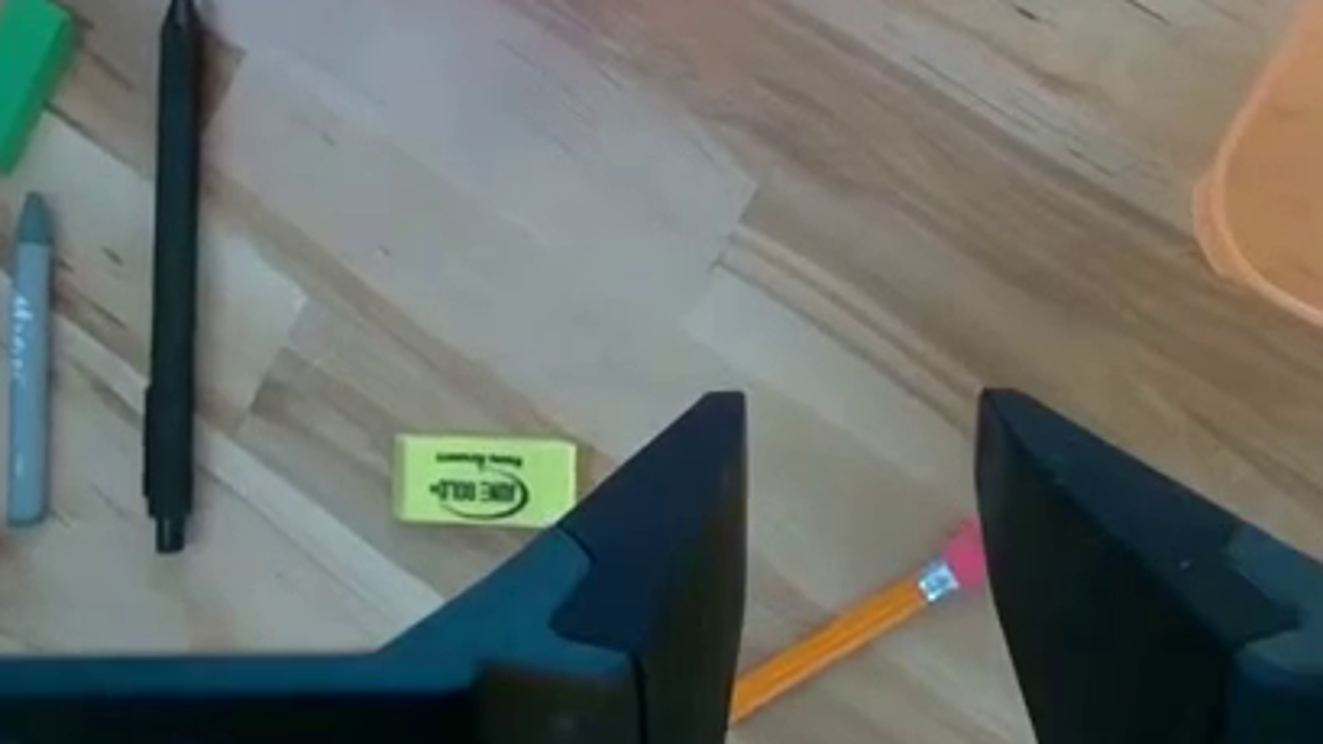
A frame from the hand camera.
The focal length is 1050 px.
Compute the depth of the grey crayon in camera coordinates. 279 mm
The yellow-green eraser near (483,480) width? 21 mm
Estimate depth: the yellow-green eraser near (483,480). 250 mm
